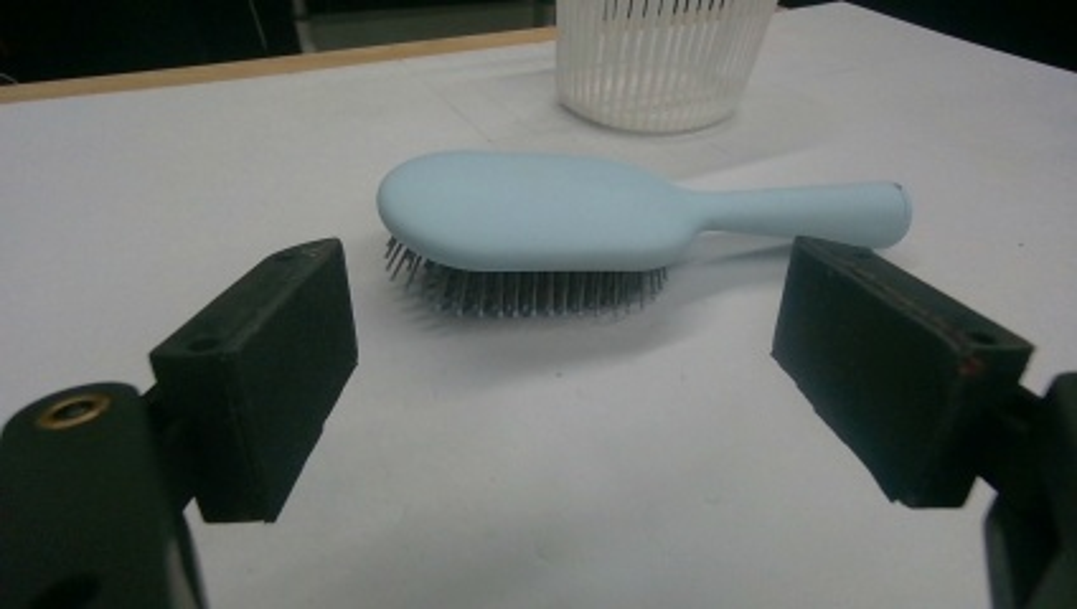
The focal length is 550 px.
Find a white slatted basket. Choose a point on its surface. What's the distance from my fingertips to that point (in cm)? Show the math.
Where the fingertips would meet: pixel (563, 281), depth ≈ 10.8 cm
White slatted basket: pixel (656, 57), depth ≈ 30.5 cm
Ahead = object depth - fingertip depth = 30.5 - 10.8 = 19.7 cm
Right of the fingertips ≈ 6.1 cm
Down from the fingertips ≈ -13.3 cm
Straight-line distance = √(ahead² + right² + down²) = √(19.7² + 6.1² + (-13.3)²) = 24.5 cm
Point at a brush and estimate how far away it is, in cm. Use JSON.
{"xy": [537, 234], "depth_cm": 18.4}
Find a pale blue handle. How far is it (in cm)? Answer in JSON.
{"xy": [857, 214], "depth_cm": 23.5}
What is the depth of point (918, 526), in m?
0.156
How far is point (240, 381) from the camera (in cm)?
6.7
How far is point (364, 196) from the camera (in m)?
0.269
